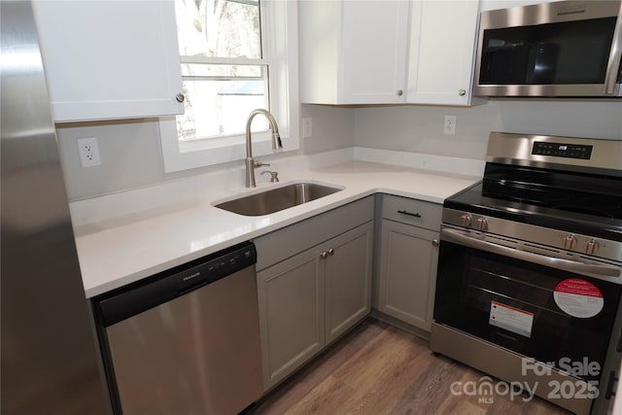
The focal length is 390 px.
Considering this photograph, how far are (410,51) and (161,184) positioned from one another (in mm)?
1519

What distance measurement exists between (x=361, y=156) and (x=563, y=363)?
5.71 ft

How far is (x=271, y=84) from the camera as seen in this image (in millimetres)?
2316

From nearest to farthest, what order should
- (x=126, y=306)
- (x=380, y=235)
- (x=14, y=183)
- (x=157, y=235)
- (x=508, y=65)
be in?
(x=14, y=183) < (x=126, y=306) < (x=157, y=235) < (x=508, y=65) < (x=380, y=235)

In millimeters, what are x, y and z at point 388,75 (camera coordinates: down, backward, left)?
(-753, -2229, -440)

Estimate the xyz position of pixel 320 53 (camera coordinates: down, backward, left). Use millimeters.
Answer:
(-860, -2191, -52)

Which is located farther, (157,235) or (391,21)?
(391,21)

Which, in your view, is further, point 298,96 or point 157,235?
point 298,96

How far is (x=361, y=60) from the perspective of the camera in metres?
2.12

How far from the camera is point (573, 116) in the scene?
1.96 meters

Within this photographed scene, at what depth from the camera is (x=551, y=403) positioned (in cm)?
182

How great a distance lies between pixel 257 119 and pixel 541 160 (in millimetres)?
1560

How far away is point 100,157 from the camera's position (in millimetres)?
1617

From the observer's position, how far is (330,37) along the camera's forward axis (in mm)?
2105

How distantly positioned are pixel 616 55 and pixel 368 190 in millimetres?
1167

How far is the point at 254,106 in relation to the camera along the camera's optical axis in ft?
7.55

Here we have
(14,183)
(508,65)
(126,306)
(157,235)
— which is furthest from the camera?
(508,65)

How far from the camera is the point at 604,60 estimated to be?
1.58 m

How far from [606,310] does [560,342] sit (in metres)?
0.25

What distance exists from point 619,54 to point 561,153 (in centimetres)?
52

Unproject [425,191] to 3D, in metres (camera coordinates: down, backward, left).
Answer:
(-0.08, -2.03, -0.59)

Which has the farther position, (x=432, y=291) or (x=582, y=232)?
(x=432, y=291)

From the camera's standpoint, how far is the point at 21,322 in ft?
2.62
